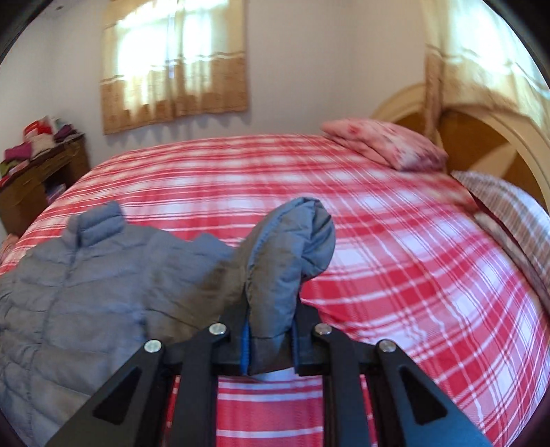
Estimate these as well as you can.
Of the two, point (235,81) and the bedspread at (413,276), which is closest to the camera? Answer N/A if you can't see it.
the bedspread at (413,276)
